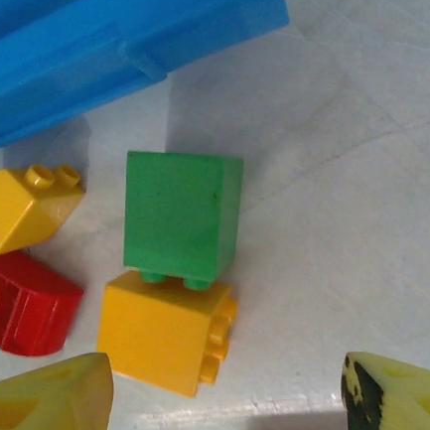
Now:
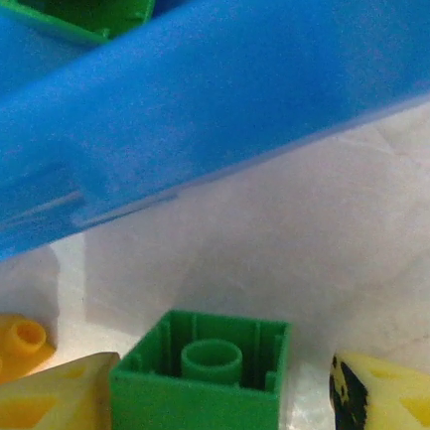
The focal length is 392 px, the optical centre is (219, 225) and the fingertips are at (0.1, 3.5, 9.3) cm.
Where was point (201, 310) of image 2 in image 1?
[186, 151]
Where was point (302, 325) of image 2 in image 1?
[249, 158]
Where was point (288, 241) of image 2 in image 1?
[242, 101]
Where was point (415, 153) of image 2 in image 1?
[317, 39]
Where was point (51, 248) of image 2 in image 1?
[86, 118]
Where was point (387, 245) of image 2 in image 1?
[303, 100]
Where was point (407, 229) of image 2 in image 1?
[314, 88]
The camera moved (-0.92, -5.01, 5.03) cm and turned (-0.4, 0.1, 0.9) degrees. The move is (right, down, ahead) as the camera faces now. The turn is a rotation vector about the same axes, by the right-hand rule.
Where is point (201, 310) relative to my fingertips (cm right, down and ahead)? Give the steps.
In image 1: (186, 151)
Lens distortion: small
Without the rotation = (186, 151) rotated by (0.4, -0.1, -0.9) degrees = (184, 149)
Shift in y = 149 - 310 = -161 px
Pixels from centre = 149 - 225 = -76 px
Depth = (focal length · move down - pixels from centre · move ahead) / shift = (392 · (-5.01) - (-76) · 5.03) / (-161) = (-1963.92 - (-382.28)) / (-161) = -1581.64 / (-161) = 9.8 cm
Right of the camera = (x - centre x) · depth / focal length = (201 - 219) · 9.8 / 392 = -0.5 cm
Down from the camera = (y - centre y) · depth / focal length = (310 - 225) · 9.8 / 392 = 2.1 cm
From the fingertips = (right, down, depth) - fingertips = (-0.5, 2.1, 9.8) - (0.1, 3.5, 9.3) = (-0.6, -1.4, 0.5) cm
If I closed now, would that point be between the fingertips? maybe
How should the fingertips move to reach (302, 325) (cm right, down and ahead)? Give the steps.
In image 1: (249, 158)
Lens distortion: small
Without the rotation = (249, 158) rotated by (0.4, -0.1, -0.9) degrees = (247, 155)
Shift in y = 155 - 325 = -170 px
Pixels from centre = 155 - 225 = -70 px
Depth = (focal length · move down - pixels from centre · move ahead) / shift = (392 · (-5.01) - (-70) · 5.03) / (-170) = (-1963.92 - (-352.1)) / (-170) = -1611.82 / (-170) = 9.5 cm
Right of the camera = (x - centre x) · depth / focal length = (302 - 219) · 9.5 / 392 = 2.0 cm
Down from the camera = (y - centre y) · depth / focal length = (325 - 225) · 9.5 / 392 = 2.4 cm
From the fingertips = (right, down, depth) - fingertips = (2.0, 2.4, 9.5) - (0.1, 3.5, 9.3) = (1.9, -1.1, 0.2) cm
If I closed now, would that point be between the fingertips? maybe
